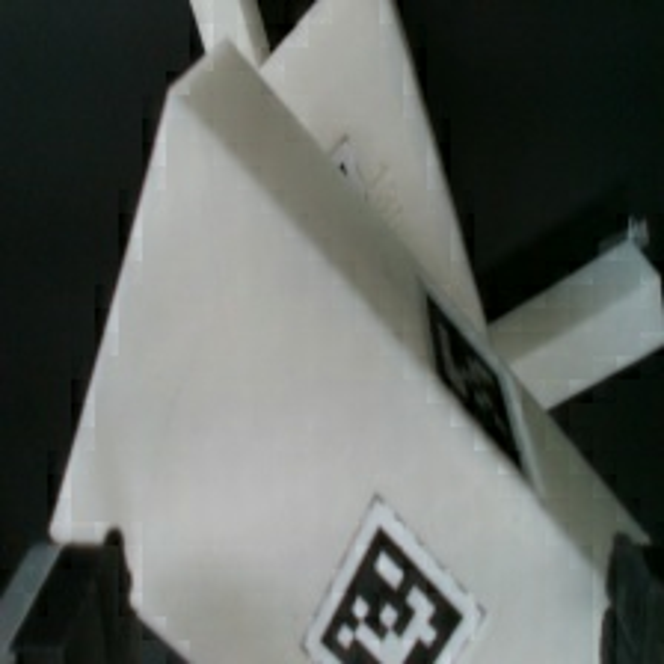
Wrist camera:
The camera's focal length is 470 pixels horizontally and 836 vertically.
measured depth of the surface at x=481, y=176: 24.3cm.
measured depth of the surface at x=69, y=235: 26.9cm.
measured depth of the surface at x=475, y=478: 8.0cm.
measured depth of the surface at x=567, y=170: 23.8cm.
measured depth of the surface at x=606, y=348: 22.5cm.
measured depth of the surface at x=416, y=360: 7.6cm.
